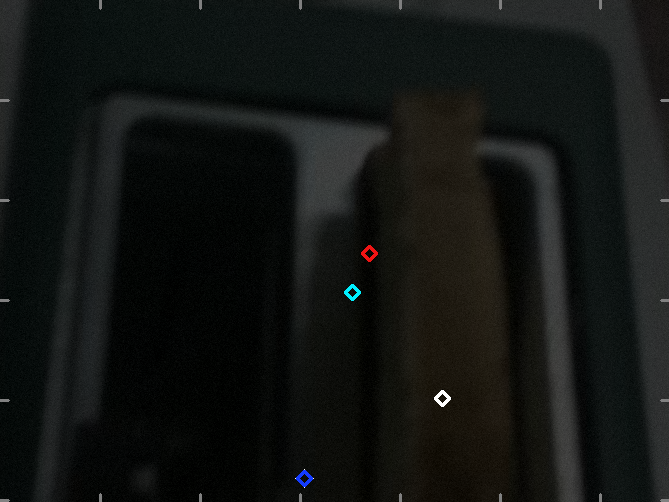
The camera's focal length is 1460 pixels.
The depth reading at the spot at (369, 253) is 28.5 centimeters.
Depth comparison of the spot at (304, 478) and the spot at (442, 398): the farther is the spot at (304, 478).
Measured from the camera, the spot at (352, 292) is 28.2 centimeters away.
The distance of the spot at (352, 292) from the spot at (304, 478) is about 3.9 centimeters.
